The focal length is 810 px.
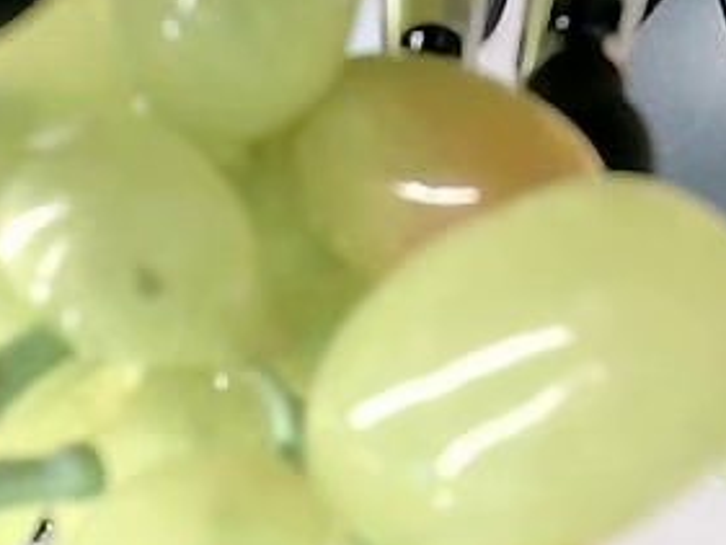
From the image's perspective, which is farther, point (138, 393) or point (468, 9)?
point (468, 9)

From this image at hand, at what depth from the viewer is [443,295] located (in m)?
0.067

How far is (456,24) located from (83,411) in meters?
0.085

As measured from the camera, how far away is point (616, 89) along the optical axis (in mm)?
110

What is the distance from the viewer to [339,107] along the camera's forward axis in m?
0.084

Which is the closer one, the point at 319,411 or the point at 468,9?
the point at 319,411

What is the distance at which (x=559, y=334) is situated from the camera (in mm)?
62

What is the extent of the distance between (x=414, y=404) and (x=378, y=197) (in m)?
0.024

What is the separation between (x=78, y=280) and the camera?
7.0 centimetres

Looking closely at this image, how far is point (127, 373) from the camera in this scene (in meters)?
0.074

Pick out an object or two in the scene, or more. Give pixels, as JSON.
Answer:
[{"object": "grapes", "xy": [396, 357]}]

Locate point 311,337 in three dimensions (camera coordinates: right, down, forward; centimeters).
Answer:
(-0.5, 0.7, 8.1)

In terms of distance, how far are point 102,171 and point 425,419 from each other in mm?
36

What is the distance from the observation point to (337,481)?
70 millimetres

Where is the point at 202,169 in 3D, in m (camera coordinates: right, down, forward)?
(-0.015, -0.010, 0.077)

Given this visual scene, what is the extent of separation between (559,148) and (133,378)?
4.8 cm

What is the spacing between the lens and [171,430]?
76 millimetres
